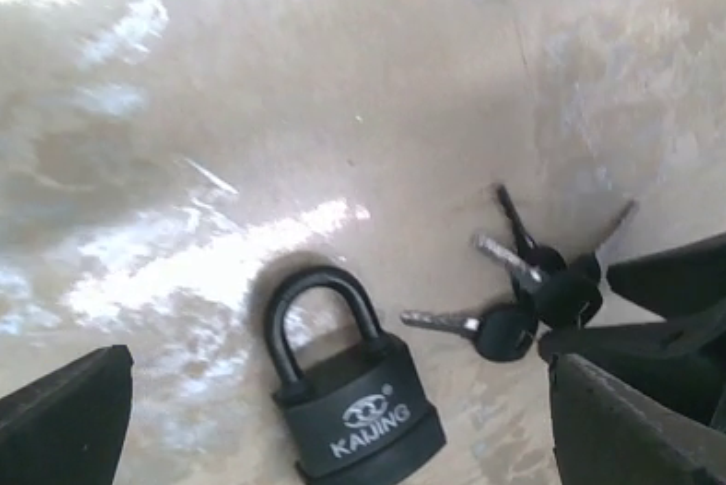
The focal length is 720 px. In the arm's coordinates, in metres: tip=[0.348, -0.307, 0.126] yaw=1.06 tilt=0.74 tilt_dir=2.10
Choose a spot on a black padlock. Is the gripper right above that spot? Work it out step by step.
Black padlock: at (358, 412)
Spot straight below the gripper: (210, 253)
Error right in the picture ≈ 0.046 m
Error up in the picture ≈ -0.057 m
Picture right, in the arm's axes = (cos(yaw), sin(yaw)) = (cos(1.06), sin(1.06)) = (0.489, 0.872)
Picture up, in the arm's axes = (-sin(yaw), cos(yaw)) = (-0.872, 0.489)
Move = error right × picture right + error up × picture up = 0.046 × (0.489, 0.872) + (-0.057) × (-0.872, 0.489) = (0.072, 0.012) m
New position = tip + move = (0.348, -0.307) + (0.072, 0.012) = (0.420, -0.295) m
Length of the move = √(0.072² + 0.012²) = 0.073 m
Lined up (within 0.02 m)? 0.073 ≥ 0.02, so no
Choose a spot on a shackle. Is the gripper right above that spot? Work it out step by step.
Shackle: at (338, 279)
Spot straight below the gripper: (210, 253)
Error right in the picture ≈ 0.043 m
Error up in the picture ≈ -0.011 m
Picture right, in the arm's axes = (cos(yaw), sin(yaw)) = (cos(1.06), sin(1.06)) = (0.489, 0.872)
Picture up, in the arm's axes = (-sin(yaw), cos(yaw)) = (-0.872, 0.489)
Move = error right × picture right + error up × picture up = 0.043 × (0.489, 0.872) + (-0.011) × (-0.872, 0.489) = (0.031, 0.032) m
New position = tip + move = (0.348, -0.307) + (0.031, 0.032) = (0.379, -0.275) m
Length of the move = √(0.031² + 0.032²) = 0.045 m
Lined up (within 0.02 m)? 0.045 ≥ 0.02, so no
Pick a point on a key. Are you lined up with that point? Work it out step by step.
Key: at (502, 332)
Spot straight below the gripper: (210, 253)
Error right in the picture ≈ 0.121 m
Error up in the picture ≈ -0.044 m
Picture right, in the arm's axes = (cos(yaw), sin(yaw)) = (cos(1.06), sin(1.06)) = (0.489, 0.872)
Picture up, in the arm's axes = (-sin(yaw), cos(yaw)) = (-0.872, 0.489)
Move = error right × picture right + error up × picture up = 0.121 × (0.489, 0.872) + (-0.044) × (-0.872, 0.489) = (0.098, 0.084) m
New position = tip + move = (0.348, -0.307) + (0.098, 0.084) = (0.446, -0.223) m
Length of the move = √(0.098² + 0.084²) = 0.129 m
Lined up (within 0.02 m)? 0.129 ≥ 0.02, so no
